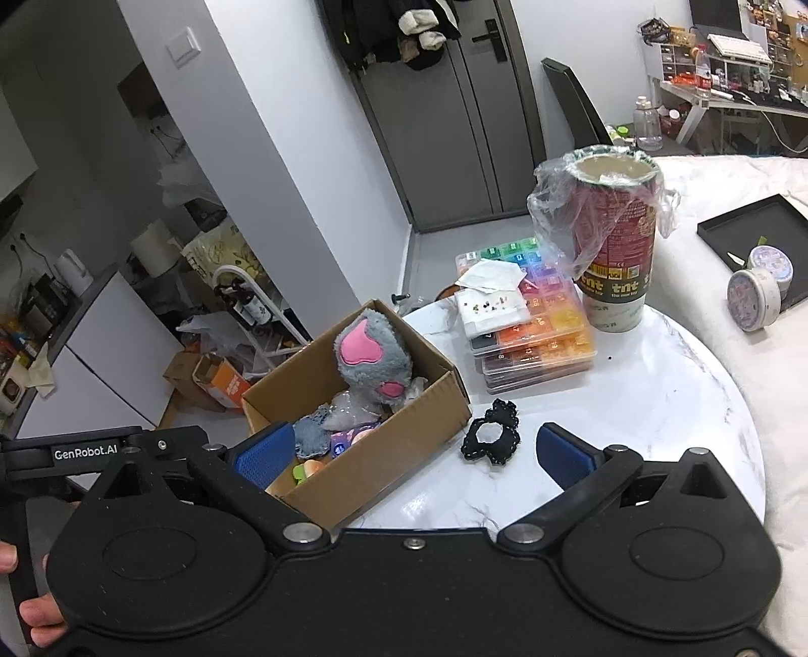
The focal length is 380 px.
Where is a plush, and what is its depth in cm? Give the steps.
Position in the image: (374, 363)
Endpoints: (348, 326), (401, 399)
Size in the image = √((401 − 348)² + (399 − 326)²) = 90 px
Real size ≈ 9.6 cm
Depth = focal length × real size / size in the image = 380 × 9.6 / 90 = 40.5 cm
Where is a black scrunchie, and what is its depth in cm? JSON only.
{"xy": [500, 414], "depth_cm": 38.5}
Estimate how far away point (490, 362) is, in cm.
40.1
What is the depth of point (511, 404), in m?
0.386
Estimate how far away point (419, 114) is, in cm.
157.1
